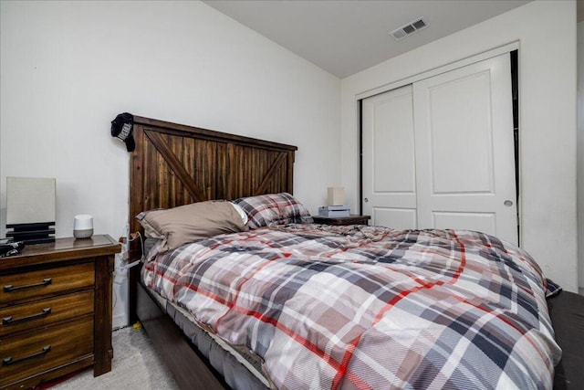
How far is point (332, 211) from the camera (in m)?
3.100
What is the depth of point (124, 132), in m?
1.733
